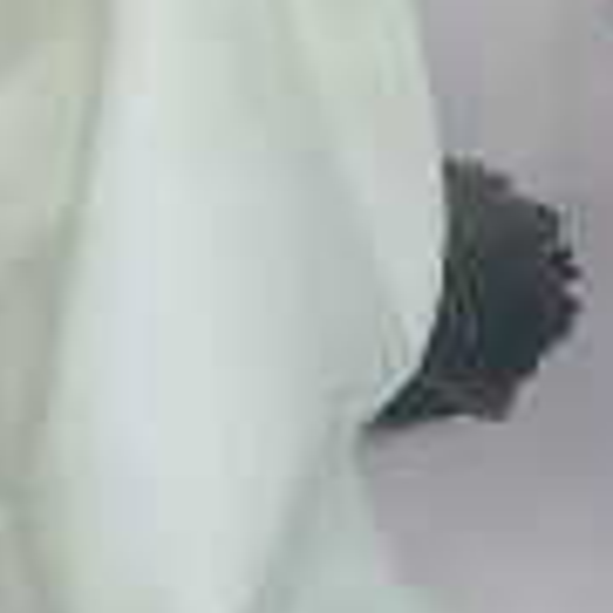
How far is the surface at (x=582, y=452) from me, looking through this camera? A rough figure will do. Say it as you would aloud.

Forty-eight centimetres.

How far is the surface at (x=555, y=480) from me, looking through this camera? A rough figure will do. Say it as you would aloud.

Forty-eight centimetres.

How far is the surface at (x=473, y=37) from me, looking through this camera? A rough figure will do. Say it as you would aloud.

Sixty-two centimetres.

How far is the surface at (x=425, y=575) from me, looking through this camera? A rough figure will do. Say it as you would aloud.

Forty-six centimetres.

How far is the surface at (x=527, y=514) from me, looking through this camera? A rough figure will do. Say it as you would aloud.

Forty-seven centimetres.

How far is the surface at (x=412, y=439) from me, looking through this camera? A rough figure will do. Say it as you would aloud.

Forty-nine centimetres.

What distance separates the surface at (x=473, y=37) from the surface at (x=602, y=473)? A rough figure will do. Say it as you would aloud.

Twenty-one centimetres.

